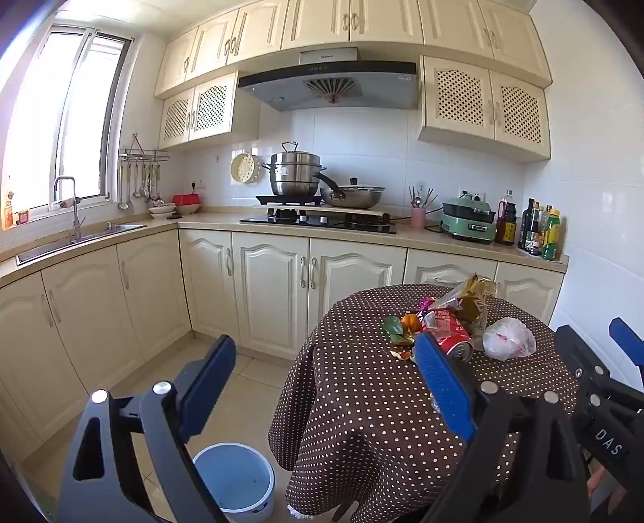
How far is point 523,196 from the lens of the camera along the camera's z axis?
116.9cm

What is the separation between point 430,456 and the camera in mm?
191

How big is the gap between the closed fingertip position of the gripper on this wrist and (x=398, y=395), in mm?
223

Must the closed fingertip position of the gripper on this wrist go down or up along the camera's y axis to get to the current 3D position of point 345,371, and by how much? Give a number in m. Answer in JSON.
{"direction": "down", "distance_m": 0.111}

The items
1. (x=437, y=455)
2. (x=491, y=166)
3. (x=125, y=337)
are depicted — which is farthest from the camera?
(x=491, y=166)

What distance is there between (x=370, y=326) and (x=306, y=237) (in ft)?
2.175

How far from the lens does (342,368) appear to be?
339 millimetres

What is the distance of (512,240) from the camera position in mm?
1021

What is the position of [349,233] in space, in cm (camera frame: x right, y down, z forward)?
(10.1, -14.5, 98.8)

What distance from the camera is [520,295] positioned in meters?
0.846

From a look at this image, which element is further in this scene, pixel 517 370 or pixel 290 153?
pixel 290 153

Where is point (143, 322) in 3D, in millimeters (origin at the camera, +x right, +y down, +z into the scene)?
(-965, 287, 1045)

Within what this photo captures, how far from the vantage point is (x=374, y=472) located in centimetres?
25.0

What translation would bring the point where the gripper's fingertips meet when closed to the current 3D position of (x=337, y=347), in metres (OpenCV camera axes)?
(0.022, 0.090, 0.251)

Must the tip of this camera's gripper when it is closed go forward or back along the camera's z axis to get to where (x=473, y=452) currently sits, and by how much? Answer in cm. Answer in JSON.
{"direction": "back", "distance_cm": 8.6}

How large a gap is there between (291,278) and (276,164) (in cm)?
61.5

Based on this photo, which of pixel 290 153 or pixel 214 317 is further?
pixel 214 317

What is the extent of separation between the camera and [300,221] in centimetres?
114.6

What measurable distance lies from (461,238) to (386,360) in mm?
891

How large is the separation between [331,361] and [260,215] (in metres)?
1.334

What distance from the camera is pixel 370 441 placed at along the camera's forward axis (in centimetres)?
23.4

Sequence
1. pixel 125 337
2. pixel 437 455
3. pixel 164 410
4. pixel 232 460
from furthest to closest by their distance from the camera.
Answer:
1. pixel 125 337
2. pixel 232 460
3. pixel 437 455
4. pixel 164 410

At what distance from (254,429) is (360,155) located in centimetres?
158.1

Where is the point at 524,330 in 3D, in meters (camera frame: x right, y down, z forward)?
(0.361, 0.111, 0.329)

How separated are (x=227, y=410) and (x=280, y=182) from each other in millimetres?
1179

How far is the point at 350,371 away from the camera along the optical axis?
332 mm

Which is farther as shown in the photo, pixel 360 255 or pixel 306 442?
pixel 360 255
